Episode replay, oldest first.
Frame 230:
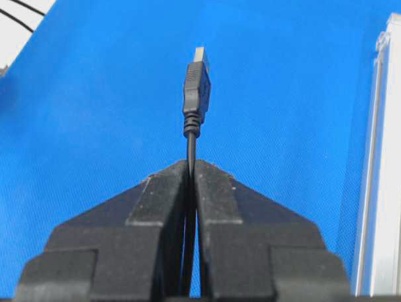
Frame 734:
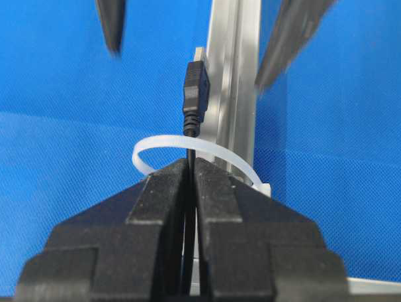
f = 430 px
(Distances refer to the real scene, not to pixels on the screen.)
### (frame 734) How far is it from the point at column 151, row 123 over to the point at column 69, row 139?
The segment joining the point at column 151, row 123 and the point at column 69, row 139 has a length of 0.048 meters.

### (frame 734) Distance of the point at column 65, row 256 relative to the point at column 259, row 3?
The point at column 65, row 256 lies at a distance from the point at column 259, row 3 of about 0.227 meters.

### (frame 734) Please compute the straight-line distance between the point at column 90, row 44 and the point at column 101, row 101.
A string stretched from the point at column 90, row 44 to the point at column 101, row 101 would measure 0.045 meters.

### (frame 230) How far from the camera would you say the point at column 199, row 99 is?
Relative to the camera, the point at column 199, row 99 sits at a depth of 0.165 meters.

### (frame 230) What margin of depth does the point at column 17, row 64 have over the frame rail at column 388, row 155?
Relative to the camera, the point at column 17, row 64 is deeper than the frame rail at column 388, row 155 by 0.054 meters.

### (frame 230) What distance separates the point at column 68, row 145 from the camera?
The point at column 68, row 145 has a depth from the camera of 0.269 meters.

